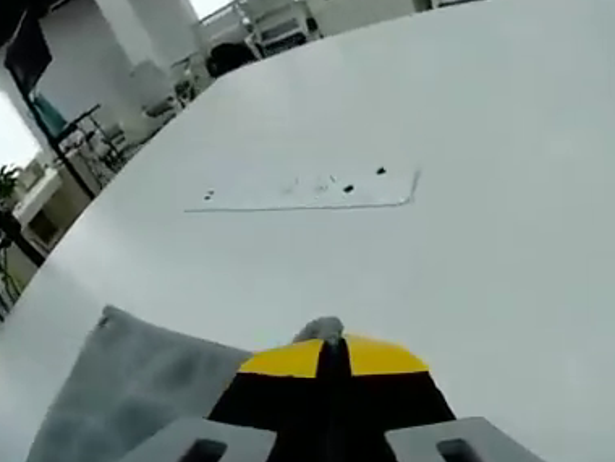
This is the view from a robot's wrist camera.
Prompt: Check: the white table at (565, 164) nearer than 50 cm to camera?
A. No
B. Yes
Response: B

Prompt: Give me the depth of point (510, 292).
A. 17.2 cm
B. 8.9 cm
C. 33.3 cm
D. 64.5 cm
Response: A

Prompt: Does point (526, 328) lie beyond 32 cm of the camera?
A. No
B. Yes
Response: A

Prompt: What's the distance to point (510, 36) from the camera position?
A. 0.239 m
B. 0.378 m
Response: B

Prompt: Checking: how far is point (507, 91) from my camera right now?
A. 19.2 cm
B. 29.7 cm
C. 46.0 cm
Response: B

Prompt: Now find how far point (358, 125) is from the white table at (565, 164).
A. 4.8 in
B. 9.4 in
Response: B

